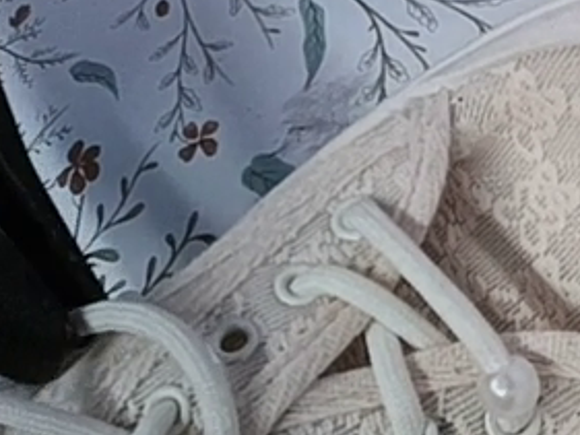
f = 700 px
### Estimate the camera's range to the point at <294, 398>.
10.6 cm

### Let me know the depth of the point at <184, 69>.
22.5 cm

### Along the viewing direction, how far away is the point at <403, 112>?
13.0 cm

